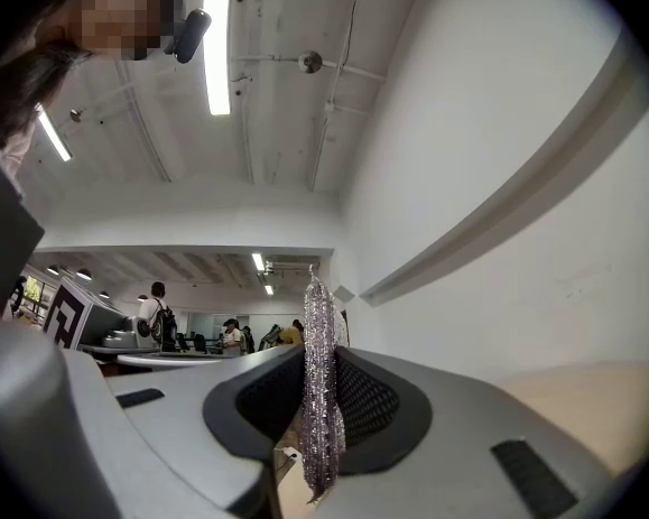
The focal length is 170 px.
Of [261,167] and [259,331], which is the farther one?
[259,331]

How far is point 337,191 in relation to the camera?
271.6 cm

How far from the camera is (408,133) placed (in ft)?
3.208

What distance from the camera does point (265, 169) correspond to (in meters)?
2.368

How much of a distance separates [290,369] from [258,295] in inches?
225.05

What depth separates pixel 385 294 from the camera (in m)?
1.639

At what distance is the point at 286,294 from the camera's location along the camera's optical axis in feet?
18.007

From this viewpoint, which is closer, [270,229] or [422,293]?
[422,293]

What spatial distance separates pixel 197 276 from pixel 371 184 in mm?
6037

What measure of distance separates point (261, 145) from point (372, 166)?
1.531 meters

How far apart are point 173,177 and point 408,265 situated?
3.651 meters

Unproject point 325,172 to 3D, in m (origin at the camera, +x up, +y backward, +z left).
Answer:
(1.312, -2.356, -0.019)

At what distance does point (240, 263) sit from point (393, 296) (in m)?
4.458

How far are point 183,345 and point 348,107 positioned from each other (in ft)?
18.113

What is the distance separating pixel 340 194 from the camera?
2628 mm

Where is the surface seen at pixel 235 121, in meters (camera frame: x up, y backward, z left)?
(1.786, -1.660, 1.142)

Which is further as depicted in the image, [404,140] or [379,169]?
[379,169]

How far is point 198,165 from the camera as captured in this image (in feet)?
6.978

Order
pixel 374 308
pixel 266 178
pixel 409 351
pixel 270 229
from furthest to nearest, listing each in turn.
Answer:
pixel 266 178 → pixel 270 229 → pixel 374 308 → pixel 409 351

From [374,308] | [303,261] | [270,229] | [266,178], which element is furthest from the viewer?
[303,261]

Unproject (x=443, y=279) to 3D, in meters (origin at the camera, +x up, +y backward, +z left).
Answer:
(-0.129, -0.940, -0.751)

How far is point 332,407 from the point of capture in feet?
0.279

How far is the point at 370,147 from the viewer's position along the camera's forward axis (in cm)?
157.7
